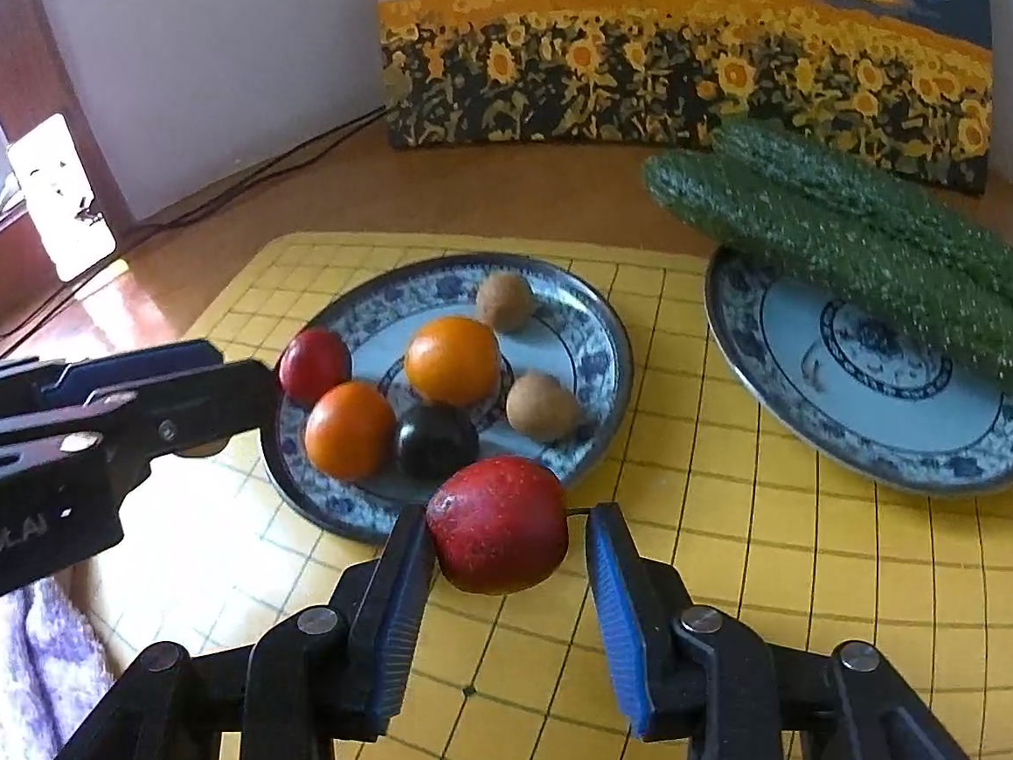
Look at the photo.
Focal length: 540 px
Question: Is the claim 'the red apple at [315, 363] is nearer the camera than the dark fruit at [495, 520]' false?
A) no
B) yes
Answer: B

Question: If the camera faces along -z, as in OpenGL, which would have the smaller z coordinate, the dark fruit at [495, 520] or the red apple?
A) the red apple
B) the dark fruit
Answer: A

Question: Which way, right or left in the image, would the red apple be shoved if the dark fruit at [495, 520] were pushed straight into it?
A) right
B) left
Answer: B

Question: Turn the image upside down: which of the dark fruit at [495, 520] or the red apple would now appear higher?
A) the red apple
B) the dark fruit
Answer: B

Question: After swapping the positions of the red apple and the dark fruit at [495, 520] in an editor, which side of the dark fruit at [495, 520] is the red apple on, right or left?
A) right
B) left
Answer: A

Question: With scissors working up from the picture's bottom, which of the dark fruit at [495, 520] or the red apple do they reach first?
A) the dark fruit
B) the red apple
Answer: A

